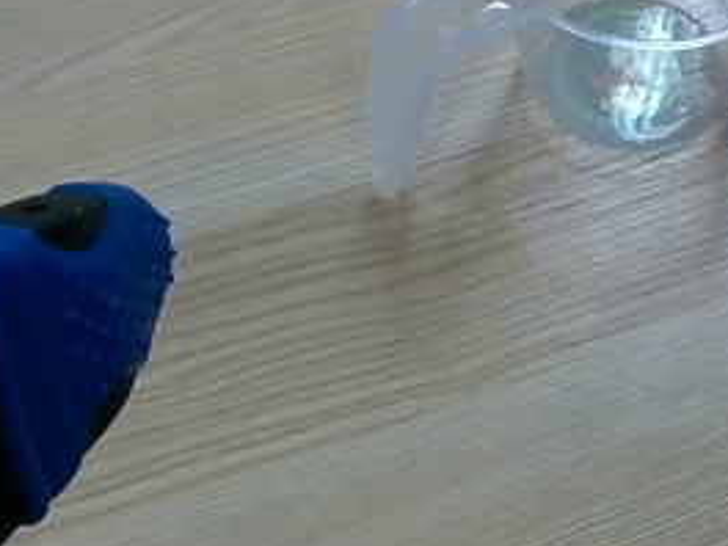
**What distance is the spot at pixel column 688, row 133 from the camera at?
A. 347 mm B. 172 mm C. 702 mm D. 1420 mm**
A

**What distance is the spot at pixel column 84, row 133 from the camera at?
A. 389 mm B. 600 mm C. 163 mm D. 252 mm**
A

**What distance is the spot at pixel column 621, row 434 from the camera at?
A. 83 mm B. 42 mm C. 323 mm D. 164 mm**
C

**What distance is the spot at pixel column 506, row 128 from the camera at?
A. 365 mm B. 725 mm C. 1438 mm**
A

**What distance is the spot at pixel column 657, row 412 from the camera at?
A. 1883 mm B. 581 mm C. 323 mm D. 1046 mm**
C

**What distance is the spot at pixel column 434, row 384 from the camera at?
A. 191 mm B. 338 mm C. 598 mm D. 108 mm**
B

